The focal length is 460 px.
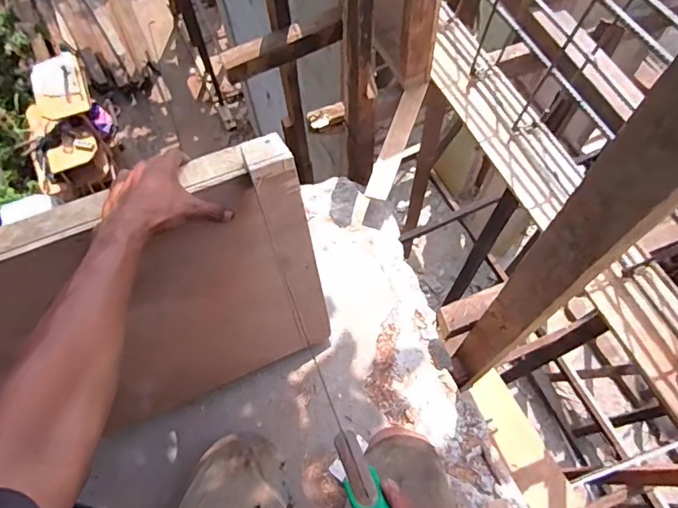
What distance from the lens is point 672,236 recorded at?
0.882 meters

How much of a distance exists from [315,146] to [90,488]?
5.382ft

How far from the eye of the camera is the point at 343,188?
1.092 metres

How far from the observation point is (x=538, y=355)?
2.136 metres

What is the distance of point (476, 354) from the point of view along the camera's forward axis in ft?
2.956

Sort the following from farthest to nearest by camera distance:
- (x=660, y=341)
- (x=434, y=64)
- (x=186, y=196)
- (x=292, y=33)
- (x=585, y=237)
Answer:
1. (x=292, y=33)
2. (x=434, y=64)
3. (x=660, y=341)
4. (x=186, y=196)
5. (x=585, y=237)

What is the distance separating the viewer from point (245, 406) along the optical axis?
858mm

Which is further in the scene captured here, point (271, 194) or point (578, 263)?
point (271, 194)

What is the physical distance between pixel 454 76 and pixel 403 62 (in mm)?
159

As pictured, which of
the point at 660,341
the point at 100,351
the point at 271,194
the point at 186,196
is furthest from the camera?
the point at 660,341

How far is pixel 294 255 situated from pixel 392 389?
364 mm

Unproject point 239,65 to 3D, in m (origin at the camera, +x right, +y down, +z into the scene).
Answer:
(-0.260, -0.490, 1.202)

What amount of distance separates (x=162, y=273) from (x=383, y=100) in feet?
2.327

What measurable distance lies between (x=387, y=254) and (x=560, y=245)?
486 millimetres

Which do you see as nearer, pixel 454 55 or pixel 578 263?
pixel 578 263

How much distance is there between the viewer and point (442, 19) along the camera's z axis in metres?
1.133

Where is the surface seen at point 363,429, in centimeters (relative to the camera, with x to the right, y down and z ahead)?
(4.3, 31.8, 82.4)

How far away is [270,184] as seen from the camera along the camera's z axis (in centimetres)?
59.6

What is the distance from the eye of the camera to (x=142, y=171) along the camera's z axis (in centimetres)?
53.2

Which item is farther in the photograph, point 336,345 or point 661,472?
point 661,472

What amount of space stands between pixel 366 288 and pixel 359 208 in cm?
19.7

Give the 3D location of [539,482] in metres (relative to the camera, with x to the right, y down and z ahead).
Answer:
(0.775, 0.889, 1.773)

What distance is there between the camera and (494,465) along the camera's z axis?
0.859 m
